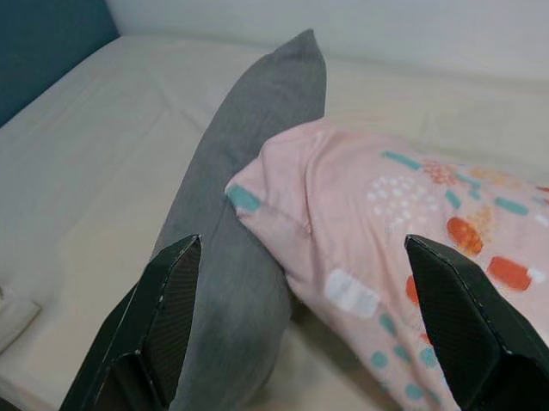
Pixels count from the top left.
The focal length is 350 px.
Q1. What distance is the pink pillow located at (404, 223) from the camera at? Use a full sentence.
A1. Measured from the camera, the pink pillow located at (404, 223) is 27 cm away.

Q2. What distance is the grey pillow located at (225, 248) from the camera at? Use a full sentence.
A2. Measured from the camera, the grey pillow located at (225, 248) is 30 cm away.

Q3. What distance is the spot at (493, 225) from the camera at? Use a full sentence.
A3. Measured from the camera, the spot at (493, 225) is 27 cm away.

